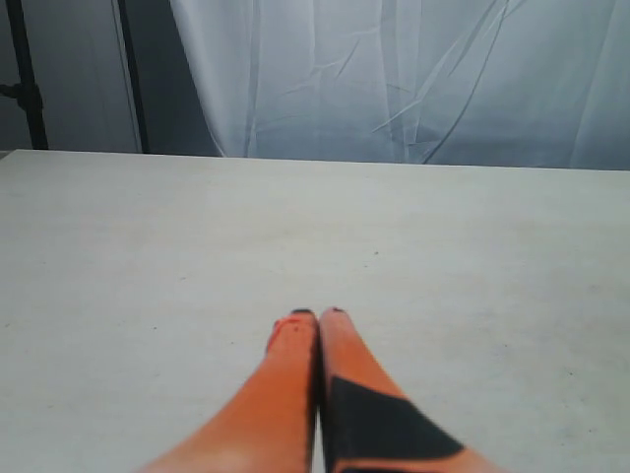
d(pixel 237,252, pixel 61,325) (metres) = 0.163
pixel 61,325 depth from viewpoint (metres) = 0.386
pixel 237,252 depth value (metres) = 0.481
